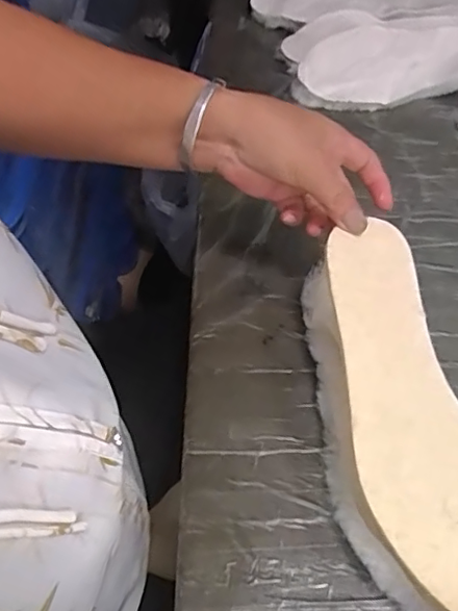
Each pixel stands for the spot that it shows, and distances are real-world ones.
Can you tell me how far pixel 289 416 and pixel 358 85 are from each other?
0.40 metres

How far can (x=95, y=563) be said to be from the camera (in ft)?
0.91

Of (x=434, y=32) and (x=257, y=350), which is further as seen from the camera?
(x=434, y=32)

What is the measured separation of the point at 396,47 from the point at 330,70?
2.95 inches

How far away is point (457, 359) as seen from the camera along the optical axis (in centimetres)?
44.3

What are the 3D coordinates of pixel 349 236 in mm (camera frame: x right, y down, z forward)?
(86, -47, 409)

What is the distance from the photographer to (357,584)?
1.126 feet

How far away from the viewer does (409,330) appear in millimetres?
388

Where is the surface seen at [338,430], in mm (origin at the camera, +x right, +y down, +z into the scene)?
(77, 87, 391)

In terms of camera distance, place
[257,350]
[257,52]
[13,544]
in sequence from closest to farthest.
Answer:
[13,544] → [257,350] → [257,52]

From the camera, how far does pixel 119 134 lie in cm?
41.6

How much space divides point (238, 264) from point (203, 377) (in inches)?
4.37

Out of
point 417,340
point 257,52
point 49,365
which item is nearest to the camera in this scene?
point 49,365

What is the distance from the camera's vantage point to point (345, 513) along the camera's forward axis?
353mm

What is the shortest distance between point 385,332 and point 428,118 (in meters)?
0.34

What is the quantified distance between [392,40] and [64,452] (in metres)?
0.57

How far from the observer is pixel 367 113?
0.62 meters

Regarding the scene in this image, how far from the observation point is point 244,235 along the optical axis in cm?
52.3

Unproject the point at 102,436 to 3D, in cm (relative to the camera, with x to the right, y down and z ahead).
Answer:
(-6.2, 6.6, 29.2)

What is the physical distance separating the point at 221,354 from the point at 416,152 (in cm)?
31.1

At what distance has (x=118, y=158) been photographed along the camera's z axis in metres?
0.43

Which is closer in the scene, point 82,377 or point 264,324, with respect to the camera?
point 82,377

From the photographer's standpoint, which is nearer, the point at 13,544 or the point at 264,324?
the point at 13,544
